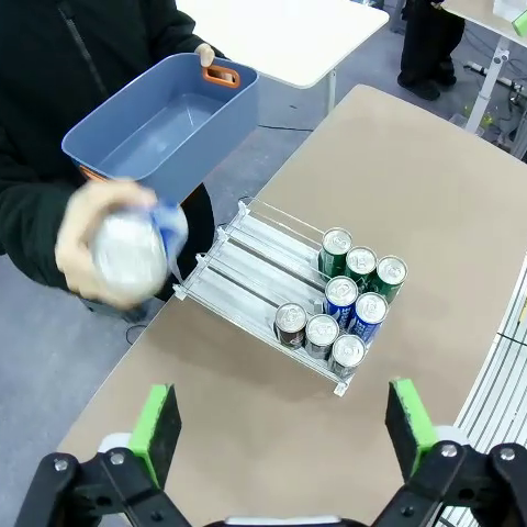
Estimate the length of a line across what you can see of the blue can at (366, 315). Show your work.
Real span ≈ 4.7 cm
Edges: (354, 309), (380, 323)
Apparent span = √((380 - 354)² + (323 - 309)²) = 30 px
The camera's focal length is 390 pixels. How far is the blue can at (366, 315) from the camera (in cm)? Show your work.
Depth = focal length · real span / apparent span = 390 · 4.7 / 30 = 61.1 cm
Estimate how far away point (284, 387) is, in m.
0.692
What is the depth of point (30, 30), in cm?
42.6
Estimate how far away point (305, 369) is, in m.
0.705
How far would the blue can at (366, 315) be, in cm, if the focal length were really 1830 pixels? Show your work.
Depth = focal length · real span / apparent span = 1830 · 4.7 / 30 = 286.7 cm
